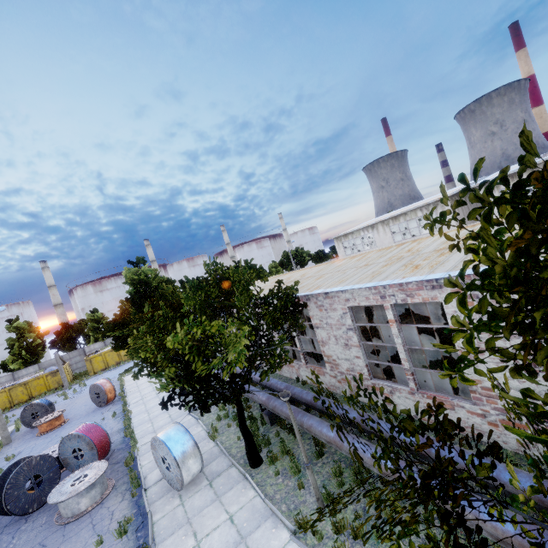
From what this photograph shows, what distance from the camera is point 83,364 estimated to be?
43.6m

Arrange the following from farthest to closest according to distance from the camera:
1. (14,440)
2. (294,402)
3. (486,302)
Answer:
(14,440) > (294,402) > (486,302)

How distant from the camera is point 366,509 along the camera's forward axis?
7.08m

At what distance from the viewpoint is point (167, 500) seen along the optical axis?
967 cm

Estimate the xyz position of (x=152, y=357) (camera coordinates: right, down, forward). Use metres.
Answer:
(-3.42, 2.36, 7.74)

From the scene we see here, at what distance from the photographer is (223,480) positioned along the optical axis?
31.9 feet

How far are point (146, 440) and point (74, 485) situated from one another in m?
3.53

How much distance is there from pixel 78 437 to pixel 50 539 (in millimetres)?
4013

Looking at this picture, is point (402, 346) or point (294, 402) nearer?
point (402, 346)

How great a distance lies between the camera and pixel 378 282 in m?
9.40

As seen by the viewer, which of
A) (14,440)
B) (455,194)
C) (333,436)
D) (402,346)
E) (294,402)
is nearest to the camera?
(333,436)

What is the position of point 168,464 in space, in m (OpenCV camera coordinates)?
(-3.87, 6.96, 10.02)

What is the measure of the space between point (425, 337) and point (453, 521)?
11.0m

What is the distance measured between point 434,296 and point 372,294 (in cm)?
216

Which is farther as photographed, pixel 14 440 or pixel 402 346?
pixel 14 440

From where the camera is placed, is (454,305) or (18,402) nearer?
(454,305)

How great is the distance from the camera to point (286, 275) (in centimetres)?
2297

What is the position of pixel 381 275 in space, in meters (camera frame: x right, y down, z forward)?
(3.99, 0.05, 10.17)

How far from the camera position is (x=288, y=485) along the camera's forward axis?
339 inches

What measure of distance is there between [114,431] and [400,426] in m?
19.9

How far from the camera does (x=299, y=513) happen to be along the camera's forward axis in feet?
23.0

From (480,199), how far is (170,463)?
11932mm

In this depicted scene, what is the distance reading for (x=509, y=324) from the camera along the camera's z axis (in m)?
1.41
